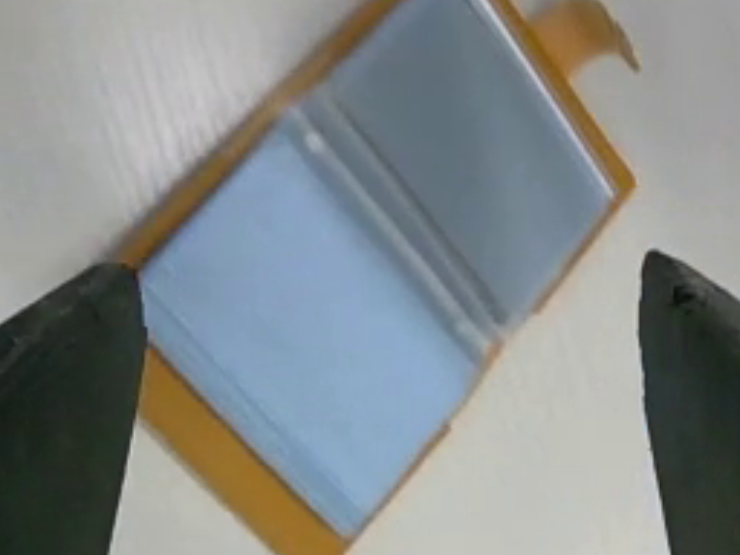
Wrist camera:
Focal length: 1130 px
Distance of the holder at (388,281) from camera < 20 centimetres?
no

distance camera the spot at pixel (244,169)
Around 28.5 centimetres.

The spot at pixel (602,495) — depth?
Close to 36.8 centimetres.

